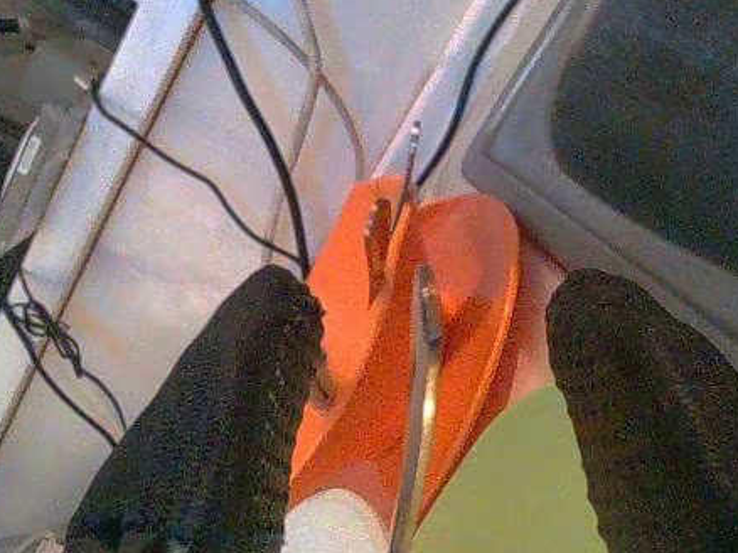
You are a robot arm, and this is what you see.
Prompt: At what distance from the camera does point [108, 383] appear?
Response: 0.561 metres.

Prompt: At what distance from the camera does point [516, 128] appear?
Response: 0.397 metres.

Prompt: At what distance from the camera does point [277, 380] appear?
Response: 0.081 metres.

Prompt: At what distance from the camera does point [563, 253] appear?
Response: 0.283 metres.

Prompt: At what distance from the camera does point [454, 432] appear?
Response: 0.257 metres.

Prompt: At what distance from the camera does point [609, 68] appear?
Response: 0.386 metres.

